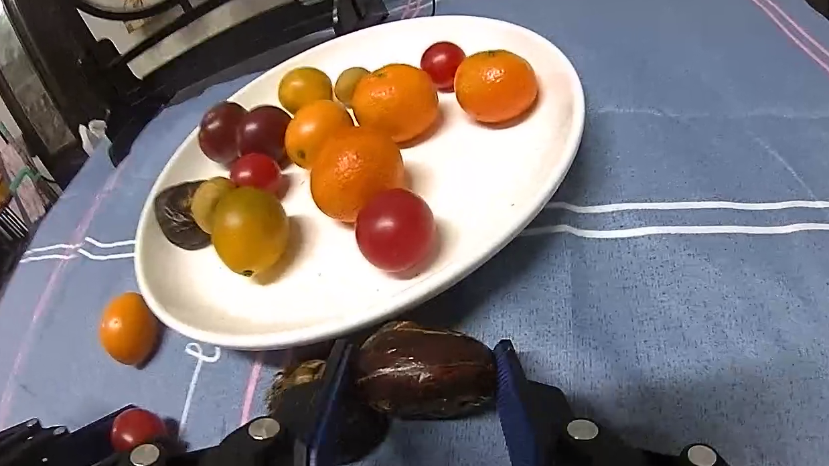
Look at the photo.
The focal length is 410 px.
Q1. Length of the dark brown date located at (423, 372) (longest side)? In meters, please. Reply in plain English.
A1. The true length of the dark brown date located at (423, 372), not its pixel size, is 0.039 m.

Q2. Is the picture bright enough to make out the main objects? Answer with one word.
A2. Yes

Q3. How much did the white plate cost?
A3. I can't tell the plate's price from the photo.

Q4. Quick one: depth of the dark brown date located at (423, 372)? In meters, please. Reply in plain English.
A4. Seen from the camera, the dark brown date located at (423, 372) lies at a depth of 0.106 m.

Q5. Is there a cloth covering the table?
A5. Yes, a blue cloth with striped lines covers the table.

